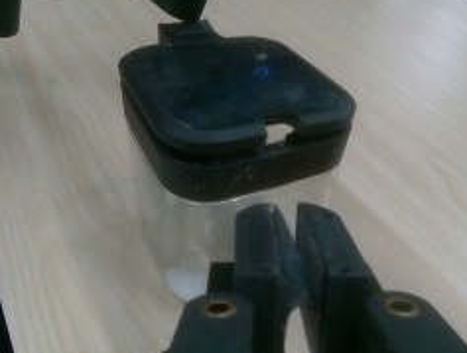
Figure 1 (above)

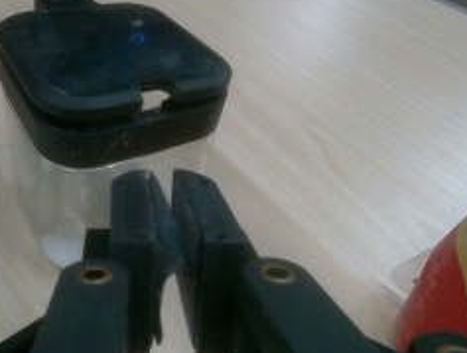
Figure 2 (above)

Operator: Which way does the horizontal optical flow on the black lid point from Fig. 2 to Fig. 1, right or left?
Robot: Right
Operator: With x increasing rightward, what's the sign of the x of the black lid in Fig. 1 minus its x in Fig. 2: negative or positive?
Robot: Positive
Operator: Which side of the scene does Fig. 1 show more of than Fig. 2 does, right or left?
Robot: Left
